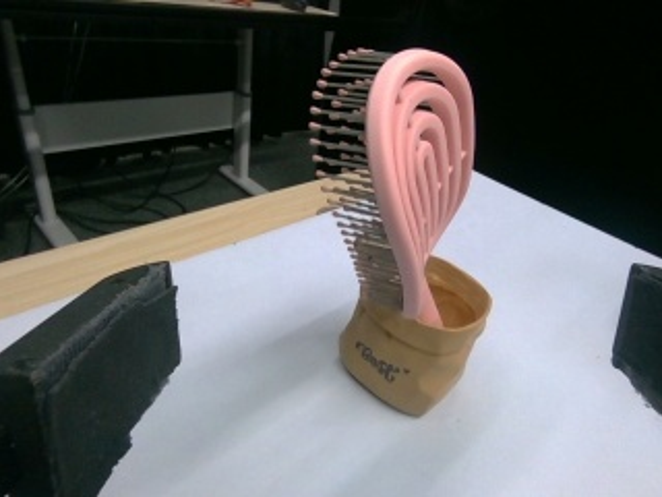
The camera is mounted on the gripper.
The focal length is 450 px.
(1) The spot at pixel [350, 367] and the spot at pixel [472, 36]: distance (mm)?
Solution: 1376 millimeters.
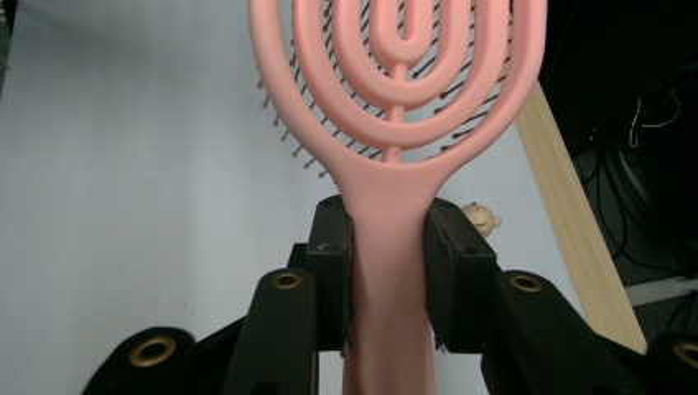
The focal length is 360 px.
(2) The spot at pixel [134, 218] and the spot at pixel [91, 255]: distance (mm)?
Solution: 38 millimeters.
